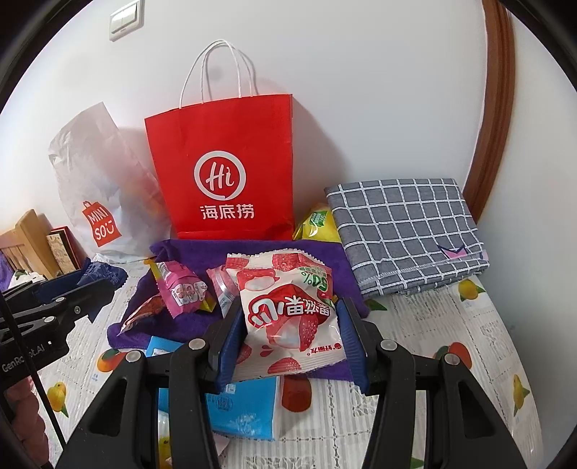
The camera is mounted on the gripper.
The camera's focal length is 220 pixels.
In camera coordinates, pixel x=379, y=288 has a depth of 301 mm.
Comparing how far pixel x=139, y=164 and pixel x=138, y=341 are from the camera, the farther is pixel x=139, y=164.
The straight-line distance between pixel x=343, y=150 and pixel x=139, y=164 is 395 mm.
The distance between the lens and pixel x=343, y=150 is 399 mm.
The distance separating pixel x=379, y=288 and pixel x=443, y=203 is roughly 277 mm.
